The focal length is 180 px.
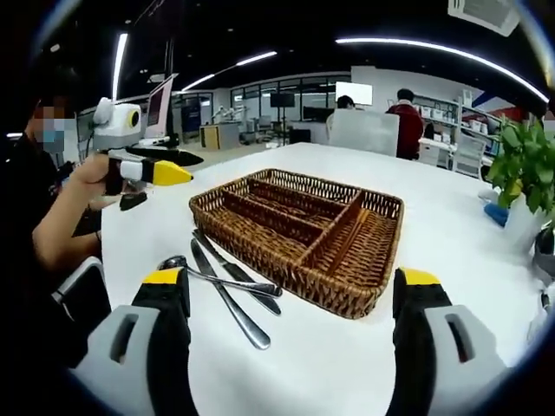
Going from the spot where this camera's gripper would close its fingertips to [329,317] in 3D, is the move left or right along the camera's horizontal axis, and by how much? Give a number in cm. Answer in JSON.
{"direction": "right", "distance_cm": 3.8}

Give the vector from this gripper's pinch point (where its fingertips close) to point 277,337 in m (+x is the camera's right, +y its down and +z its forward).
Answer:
(-0.021, 0.093, 0.020)

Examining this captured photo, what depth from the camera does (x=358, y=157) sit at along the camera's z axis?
0.878 meters

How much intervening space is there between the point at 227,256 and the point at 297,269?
133mm

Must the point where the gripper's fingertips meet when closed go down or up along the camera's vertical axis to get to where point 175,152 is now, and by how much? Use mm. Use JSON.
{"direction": "up", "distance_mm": 127}

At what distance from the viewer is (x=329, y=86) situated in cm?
456.1

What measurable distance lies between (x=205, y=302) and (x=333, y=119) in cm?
126.8

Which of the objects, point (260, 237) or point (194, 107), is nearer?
point (260, 237)

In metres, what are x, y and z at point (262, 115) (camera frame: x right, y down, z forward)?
(-0.766, -2.488, 5.386)

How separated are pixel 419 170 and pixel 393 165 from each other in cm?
15.2

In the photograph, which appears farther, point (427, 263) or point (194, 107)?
point (194, 107)

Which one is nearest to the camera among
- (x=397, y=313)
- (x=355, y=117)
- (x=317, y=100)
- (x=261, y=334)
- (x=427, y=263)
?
(x=397, y=313)

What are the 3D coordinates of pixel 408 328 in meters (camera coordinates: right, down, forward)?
(0.052, 0.057, 0.049)

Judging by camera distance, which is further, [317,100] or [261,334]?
[317,100]

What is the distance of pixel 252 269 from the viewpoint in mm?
245

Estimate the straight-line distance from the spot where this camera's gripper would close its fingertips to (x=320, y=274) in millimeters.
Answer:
57

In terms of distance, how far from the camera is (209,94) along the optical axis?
5.221 m

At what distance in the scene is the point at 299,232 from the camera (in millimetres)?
282

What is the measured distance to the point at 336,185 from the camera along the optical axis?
39.9cm

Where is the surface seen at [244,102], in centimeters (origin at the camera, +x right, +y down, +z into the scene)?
(-139.2, -307.4, 549.0)

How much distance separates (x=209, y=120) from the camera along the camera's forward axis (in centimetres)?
554.1

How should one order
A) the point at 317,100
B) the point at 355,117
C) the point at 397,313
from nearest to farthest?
the point at 397,313 < the point at 355,117 < the point at 317,100

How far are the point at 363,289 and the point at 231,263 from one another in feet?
0.614

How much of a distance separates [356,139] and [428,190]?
0.670m

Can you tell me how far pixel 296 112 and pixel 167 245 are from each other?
5.552 meters

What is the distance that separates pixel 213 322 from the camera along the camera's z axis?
15.7 centimetres

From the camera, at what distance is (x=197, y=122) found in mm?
5366
